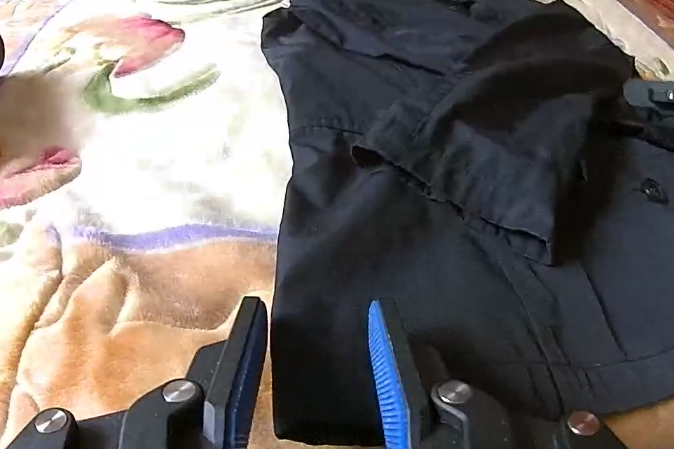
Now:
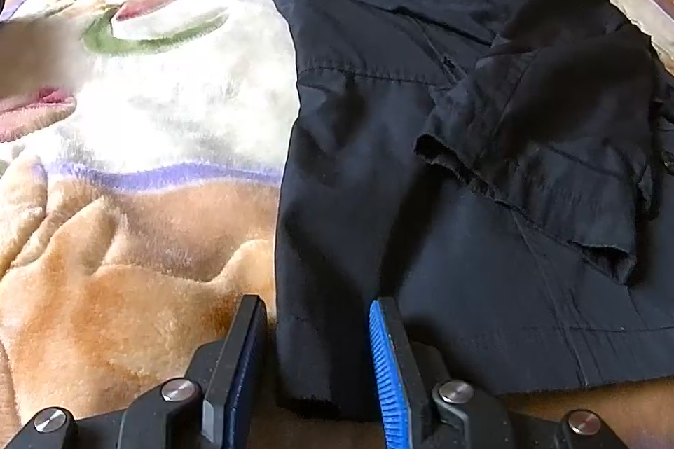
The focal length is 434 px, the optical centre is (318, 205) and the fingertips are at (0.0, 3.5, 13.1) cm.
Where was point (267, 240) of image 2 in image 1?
[267, 290]
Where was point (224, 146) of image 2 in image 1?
[224, 206]
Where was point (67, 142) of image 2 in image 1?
[76, 205]
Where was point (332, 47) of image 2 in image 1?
[320, 104]
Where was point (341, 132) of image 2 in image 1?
[331, 190]
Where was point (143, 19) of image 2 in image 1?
[140, 76]
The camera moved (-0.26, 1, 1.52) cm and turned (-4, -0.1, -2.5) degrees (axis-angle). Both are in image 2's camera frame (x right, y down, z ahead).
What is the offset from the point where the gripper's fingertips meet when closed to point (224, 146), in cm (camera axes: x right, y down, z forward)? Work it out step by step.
In image 1: (224, 206)
Lens distortion: small
Without the rotation = (224, 206) rotated by (4, 0.1, 2.5) degrees = (225, 172)
Disparity in y = 172 - 146 = 26 px
Pixels from centre = 172 - 205 = -33 px
Depth = (focal length * move down - pixels from centre * move ahead) / disparity = (434 * 1 - (-33) * 1.52) / 26 = (434 - (-50.16)) / 26 = 484.16 / 26 = 18.6 cm
Right of the camera = (x - centre x) * depth / focal length = (224 - 318) * 18.6 / 434 = -4.0 cm
Down from the camera = (y - centre y) * depth / focal length = (146 - 205) * 18.6 / 434 = -2.5 cm
Offset = (right, down, depth) - fingertips = (-4.0, -2.5, 18.6) - (0.0, 3.5, 13.1) = (-4.0, -6.0, 5.5) cm
If I closed now, would that point be between the fingertips? no
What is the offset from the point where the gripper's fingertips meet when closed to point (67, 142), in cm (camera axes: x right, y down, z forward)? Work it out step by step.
In image 1: (76, 205)
Lens distortion: too large to triangulate
Depth: about 17.0 cm
Right of the camera: about -11.2 cm
Down from the camera: about -2.8 cm
Offset = (right, down, depth) - fingertips = (-11.2, -2.8, 17.0) - (0.0, 3.5, 13.1) = (-11.2, -6.3, 3.9) cm
If I closed now, would that point be between the fingertips? no
